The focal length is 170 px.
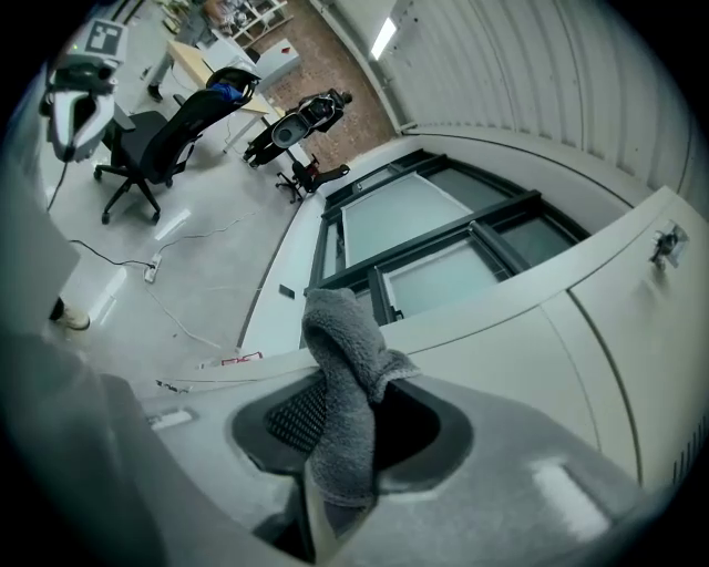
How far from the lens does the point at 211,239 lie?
113.5 cm

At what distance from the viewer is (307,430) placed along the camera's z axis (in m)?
0.070

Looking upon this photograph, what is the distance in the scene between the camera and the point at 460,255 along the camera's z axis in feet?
3.460

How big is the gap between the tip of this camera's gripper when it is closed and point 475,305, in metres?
0.107

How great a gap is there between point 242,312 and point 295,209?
2.120 m

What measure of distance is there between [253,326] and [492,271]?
1.555 metres

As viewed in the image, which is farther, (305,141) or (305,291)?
(305,141)

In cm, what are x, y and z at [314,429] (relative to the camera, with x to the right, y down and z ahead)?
(-2.4, 8.1, 7.6)

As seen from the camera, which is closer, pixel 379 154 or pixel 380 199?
pixel 380 199

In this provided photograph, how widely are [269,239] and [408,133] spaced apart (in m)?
3.798

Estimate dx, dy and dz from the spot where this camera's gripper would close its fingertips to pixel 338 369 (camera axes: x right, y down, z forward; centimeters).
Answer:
(-0.3, -0.5, -1.8)

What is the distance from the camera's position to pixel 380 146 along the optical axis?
3.144m

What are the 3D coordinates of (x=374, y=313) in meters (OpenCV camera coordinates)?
(0.118, 0.179, 1.040)

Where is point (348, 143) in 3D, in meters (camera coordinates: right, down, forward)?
(-0.184, -3.363, 3.243)

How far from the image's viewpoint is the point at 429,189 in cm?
174.9

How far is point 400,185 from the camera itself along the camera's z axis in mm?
2172

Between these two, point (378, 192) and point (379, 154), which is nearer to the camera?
point (378, 192)

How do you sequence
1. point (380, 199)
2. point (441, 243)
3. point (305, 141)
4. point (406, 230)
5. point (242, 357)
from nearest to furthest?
point (242, 357) < point (441, 243) < point (406, 230) < point (380, 199) < point (305, 141)

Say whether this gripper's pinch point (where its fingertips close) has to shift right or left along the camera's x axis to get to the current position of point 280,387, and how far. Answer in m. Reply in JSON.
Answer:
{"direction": "left", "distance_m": 0.030}

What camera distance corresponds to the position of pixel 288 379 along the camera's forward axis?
80 millimetres

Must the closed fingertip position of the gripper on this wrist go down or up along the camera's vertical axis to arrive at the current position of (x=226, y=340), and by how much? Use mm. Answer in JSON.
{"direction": "down", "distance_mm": 339}

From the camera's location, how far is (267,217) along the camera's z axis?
193.4 centimetres

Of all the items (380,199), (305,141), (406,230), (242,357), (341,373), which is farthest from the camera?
(305,141)

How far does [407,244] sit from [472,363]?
47.37 inches

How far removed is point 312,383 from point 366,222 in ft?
6.838

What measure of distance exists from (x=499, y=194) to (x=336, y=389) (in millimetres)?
2121

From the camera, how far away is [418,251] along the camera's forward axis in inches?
46.52
